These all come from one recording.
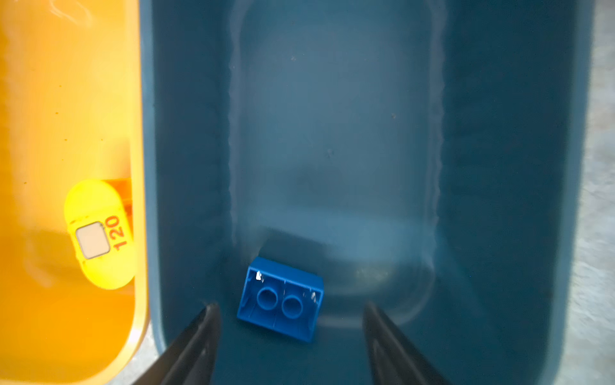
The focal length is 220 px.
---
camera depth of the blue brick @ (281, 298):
13.6 centimeters
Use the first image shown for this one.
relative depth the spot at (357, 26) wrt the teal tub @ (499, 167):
3.3 centimeters
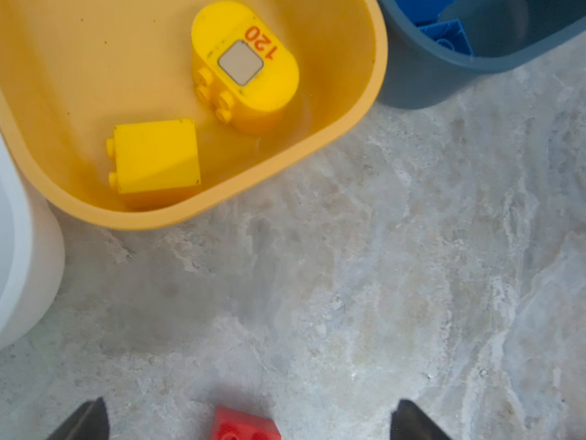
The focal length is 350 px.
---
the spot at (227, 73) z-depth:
17.4 centimeters
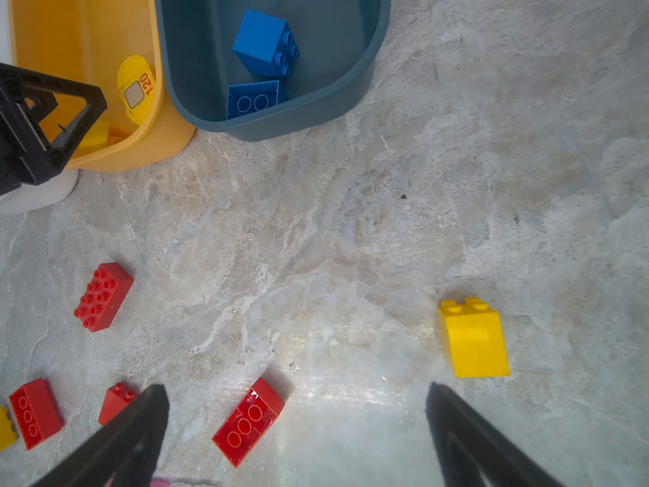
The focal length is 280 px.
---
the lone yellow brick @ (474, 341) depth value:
19.0 centimeters
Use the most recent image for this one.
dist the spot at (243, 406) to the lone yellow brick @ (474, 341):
19.0 centimeters
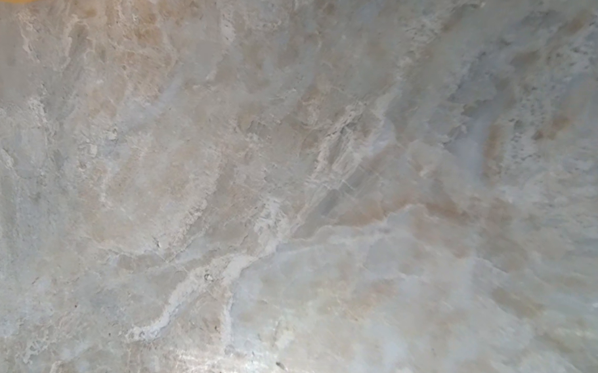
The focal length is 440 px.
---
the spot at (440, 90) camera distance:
18.5 centimeters
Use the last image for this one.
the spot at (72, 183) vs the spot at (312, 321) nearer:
the spot at (312, 321)
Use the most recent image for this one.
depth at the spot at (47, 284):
25.6 centimeters
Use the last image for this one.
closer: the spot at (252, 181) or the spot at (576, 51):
the spot at (576, 51)
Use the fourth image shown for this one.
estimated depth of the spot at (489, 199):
18.2 centimeters
